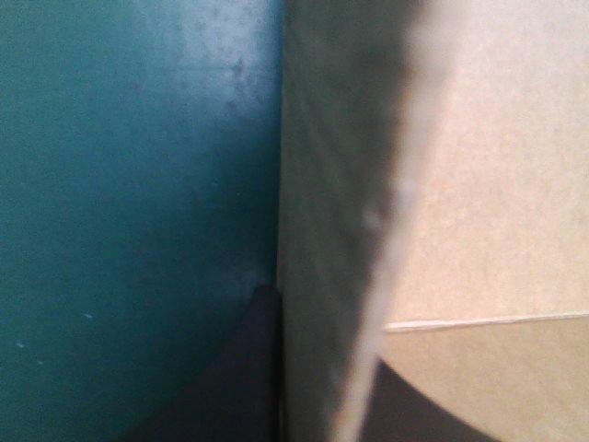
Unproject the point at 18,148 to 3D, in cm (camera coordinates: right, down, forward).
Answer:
(-10.7, -1.9, 18.0)

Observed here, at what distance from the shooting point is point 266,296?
4.21 inches

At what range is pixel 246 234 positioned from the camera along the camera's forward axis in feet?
0.64

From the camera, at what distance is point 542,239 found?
166 millimetres

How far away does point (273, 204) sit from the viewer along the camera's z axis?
0.634ft

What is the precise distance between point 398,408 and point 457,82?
0.12 metres

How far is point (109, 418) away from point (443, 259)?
0.519 feet

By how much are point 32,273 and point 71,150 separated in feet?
0.17

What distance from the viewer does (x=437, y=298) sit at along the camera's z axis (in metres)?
0.17

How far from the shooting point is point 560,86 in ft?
0.50

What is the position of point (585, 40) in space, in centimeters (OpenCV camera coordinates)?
(9.7, -5.2, 15.1)

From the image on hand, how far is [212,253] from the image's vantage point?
194mm

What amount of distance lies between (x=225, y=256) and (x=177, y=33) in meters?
0.09

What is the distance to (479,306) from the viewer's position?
172 millimetres

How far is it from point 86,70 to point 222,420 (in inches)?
6.19

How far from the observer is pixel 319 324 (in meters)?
0.07

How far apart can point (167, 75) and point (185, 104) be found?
13 millimetres

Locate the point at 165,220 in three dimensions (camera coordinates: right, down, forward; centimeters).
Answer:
(-5.2, 0.9, 19.0)

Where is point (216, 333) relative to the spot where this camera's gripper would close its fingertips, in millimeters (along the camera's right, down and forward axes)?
(-34, 28, 80)

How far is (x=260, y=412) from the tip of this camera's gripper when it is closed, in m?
0.06

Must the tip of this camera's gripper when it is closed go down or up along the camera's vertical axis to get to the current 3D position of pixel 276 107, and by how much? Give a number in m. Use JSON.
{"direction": "up", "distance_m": 0.069}

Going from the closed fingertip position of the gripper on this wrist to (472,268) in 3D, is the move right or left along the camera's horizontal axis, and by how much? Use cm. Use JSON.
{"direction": "right", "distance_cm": 6.5}
